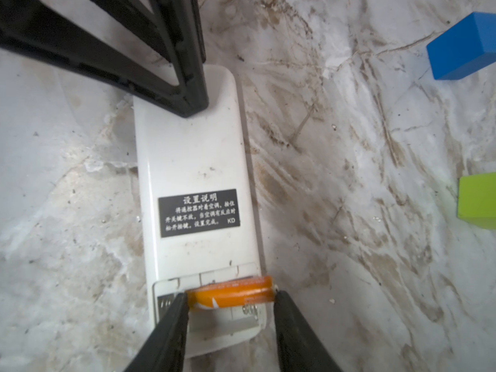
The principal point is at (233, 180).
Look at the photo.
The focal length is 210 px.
Q: Determine the 3D coordinates of the black label in the camera frame, defined as x forward, y left, z up, and express them in centimetres.
A: (9.7, 1.8, -1.3)
Q: What is the 3D position of the thin orange cylindrical battery relative to the camera, given as x, y, z in centimetres with axes x forward, y left, z up?
A: (8.9, -0.9, -4.3)
